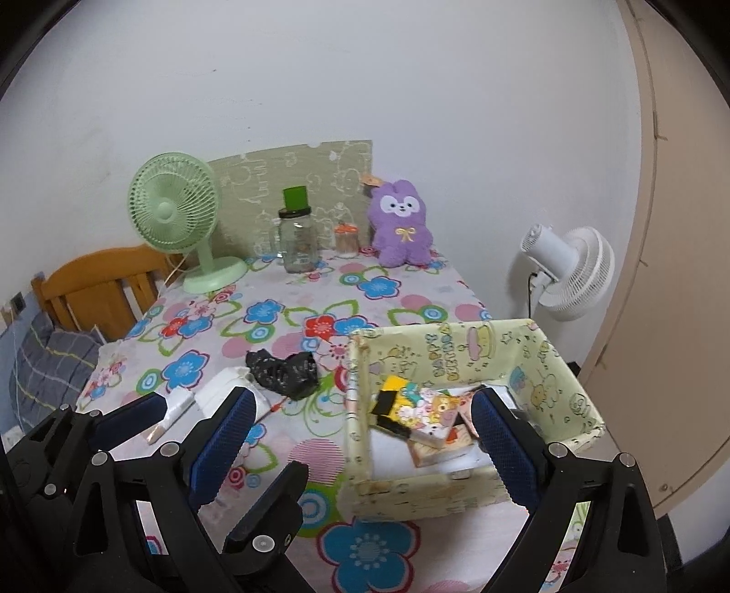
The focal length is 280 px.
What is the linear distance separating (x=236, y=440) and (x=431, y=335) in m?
0.208

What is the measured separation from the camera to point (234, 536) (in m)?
0.059

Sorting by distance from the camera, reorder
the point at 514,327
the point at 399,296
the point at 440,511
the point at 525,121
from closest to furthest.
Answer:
the point at 440,511 → the point at 514,327 → the point at 399,296 → the point at 525,121

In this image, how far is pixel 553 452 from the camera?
6.3 centimetres

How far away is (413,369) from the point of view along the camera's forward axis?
281 mm

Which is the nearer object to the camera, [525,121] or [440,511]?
[440,511]

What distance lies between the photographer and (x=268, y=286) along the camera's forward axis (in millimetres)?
570

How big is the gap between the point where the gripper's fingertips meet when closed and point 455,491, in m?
0.098

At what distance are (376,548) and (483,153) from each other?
82.5cm

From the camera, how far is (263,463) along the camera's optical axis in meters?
0.244

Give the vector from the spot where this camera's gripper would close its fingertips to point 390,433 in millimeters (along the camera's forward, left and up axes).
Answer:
(135, -27, -85)

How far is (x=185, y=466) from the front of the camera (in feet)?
0.199

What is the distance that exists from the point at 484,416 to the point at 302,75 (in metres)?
0.742

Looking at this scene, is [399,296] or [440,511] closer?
[440,511]

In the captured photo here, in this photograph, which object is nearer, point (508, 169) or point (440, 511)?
point (440, 511)

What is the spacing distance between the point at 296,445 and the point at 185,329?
33.4cm

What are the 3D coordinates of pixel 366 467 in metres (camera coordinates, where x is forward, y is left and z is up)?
(0.155, -0.002, -0.095)

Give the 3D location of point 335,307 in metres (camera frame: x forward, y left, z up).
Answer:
(0.485, 0.048, 0.010)

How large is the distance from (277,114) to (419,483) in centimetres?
73.7

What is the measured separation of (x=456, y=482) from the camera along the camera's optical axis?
136mm

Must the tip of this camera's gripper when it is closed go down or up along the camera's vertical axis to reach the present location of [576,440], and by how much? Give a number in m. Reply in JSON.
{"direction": "down", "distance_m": 0.054}

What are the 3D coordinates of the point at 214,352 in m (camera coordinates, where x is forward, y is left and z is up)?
(0.391, 0.230, -0.062)

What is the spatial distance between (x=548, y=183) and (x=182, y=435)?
1.033 m

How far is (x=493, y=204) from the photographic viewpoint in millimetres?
696

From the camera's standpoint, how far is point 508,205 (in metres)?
0.697

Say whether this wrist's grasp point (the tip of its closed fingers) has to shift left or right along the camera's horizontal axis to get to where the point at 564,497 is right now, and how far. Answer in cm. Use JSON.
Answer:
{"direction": "right", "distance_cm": 5.0}

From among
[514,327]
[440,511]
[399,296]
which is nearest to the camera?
[440,511]
